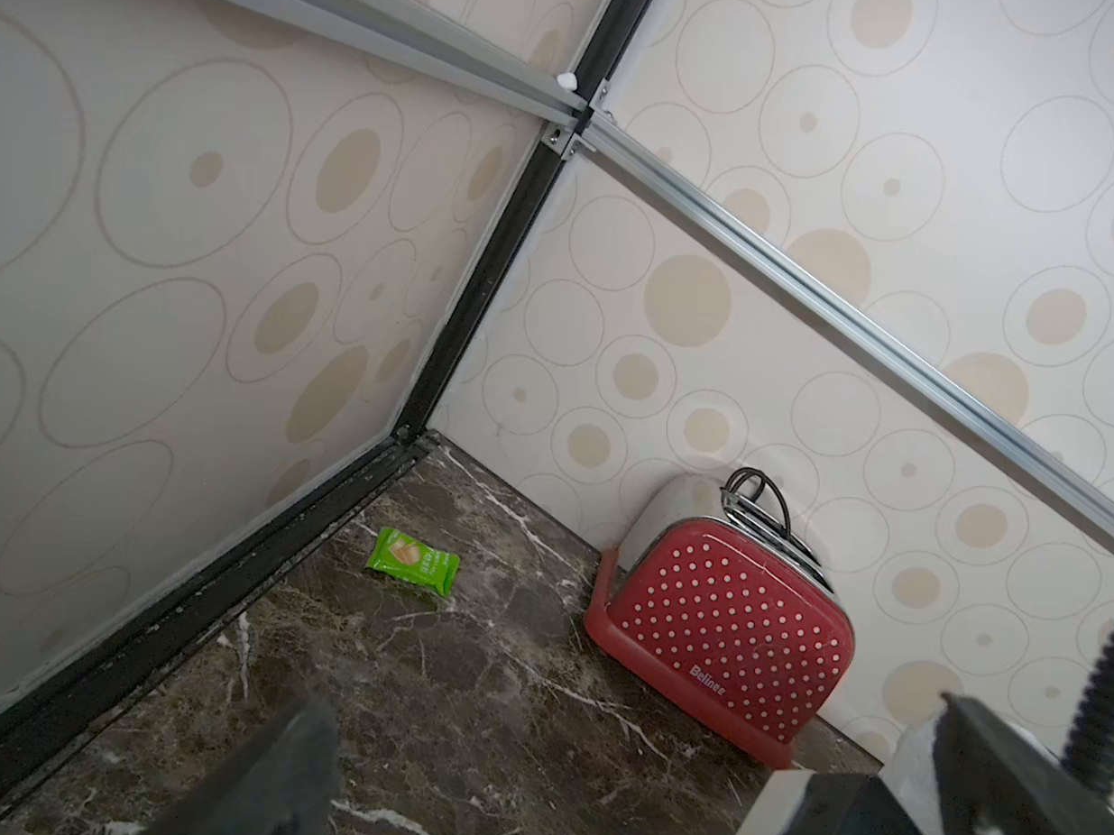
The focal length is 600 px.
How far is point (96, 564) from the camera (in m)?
0.397
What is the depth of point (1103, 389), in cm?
67.8
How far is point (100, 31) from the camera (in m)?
0.210
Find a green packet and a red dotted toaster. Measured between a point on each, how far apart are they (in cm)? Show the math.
Green packet: at (401, 555), depth ≈ 59.2 cm
Red dotted toaster: at (714, 611), depth ≈ 63.5 cm
Offset across the image ≈ 31.9 cm
Depth offset = 63.5 - 59.2 = 4.3 cm
Straight-line distance = √(offset across the image² + depth offset²) = √(31.9² + 4.3²) = 32.2 cm
